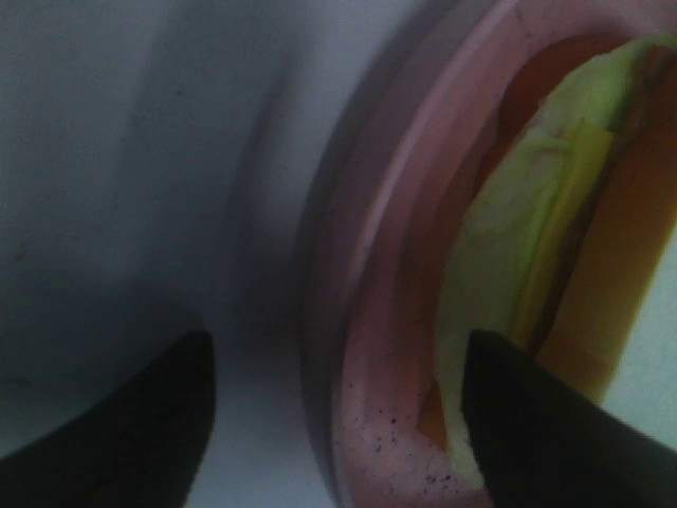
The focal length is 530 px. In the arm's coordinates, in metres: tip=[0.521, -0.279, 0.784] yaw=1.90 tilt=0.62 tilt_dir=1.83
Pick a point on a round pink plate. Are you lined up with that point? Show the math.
Round pink plate: pixel (365, 319)
Spot straight below the gripper: (305, 340)
Gap right in the picture ≈ 0.023 m
Gap up in the picture ≈ -0.005 m (measured in the arm's xy plane; from this camera angle, the point appears above the landing spot)
Picture right, in the arm's axes = (cos(yaw), sin(yaw)) = (cos(1.90), sin(1.90)) = (-0.323, 0.946)
Picture up, in the arm's axes = (-sin(yaw), cos(yaw)) = (-0.946, -0.323)
Move = gap right × picture right + gap up × picture up = 0.023 × (-0.323, 0.946) + (-0.005) × (-0.946, -0.323) = (-0.003, 0.023) m
New position = tip + move = (0.521, -0.279) + (-0.003, 0.023) = (0.518, -0.256) m
Length of the move = √((-0.003)² + 0.023²) = 0.023 m
Lined up (within 0.02 m)? 0.023 ≥ 0.02, so no
